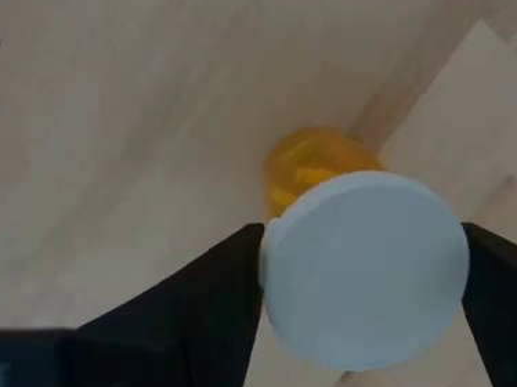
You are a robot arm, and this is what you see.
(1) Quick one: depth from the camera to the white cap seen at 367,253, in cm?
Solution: 9.1 centimeters
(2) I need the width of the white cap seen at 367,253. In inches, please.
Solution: 1.7 inches
